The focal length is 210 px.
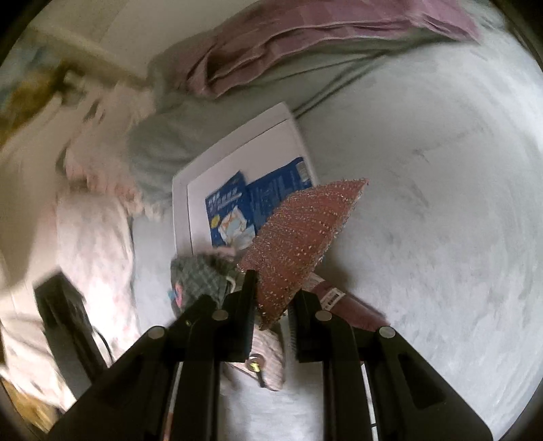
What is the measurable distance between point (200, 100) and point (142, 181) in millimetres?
245

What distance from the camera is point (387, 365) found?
1.87 inches

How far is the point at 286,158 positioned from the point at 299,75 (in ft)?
0.46

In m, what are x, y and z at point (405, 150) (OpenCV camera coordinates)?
(0.168, -0.091, 0.208)

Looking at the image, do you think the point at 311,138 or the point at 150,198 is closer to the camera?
the point at 311,138

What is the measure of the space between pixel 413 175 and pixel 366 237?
0.10 meters

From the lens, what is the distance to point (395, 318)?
0.17 m

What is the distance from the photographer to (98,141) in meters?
0.58

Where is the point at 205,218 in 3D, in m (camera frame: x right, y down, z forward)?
(-0.118, -0.011, 0.375)

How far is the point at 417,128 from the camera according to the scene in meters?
0.20

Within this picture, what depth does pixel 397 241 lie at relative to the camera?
7.66 inches

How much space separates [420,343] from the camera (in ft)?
0.48

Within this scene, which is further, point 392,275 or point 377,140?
point 377,140

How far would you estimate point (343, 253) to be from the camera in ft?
0.75

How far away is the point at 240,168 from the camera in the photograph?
13.75 inches

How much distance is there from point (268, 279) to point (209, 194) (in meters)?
0.31

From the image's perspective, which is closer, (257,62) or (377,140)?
(377,140)

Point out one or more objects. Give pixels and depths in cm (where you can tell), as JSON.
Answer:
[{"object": "glittery pink cloth", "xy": [299, 237]}, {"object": "pale grey bedspread", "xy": [441, 204], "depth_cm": 17.1}]
